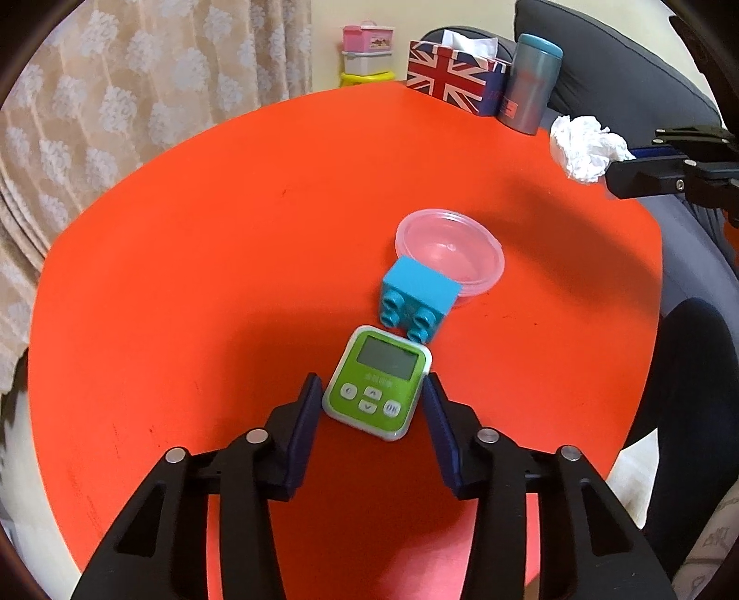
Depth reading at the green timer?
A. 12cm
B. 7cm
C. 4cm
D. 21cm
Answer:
A. 12cm
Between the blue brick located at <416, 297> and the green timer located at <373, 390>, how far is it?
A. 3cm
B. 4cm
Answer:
B. 4cm
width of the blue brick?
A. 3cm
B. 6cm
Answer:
A. 3cm
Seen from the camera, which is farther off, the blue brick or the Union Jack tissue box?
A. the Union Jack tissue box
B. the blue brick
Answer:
A. the Union Jack tissue box
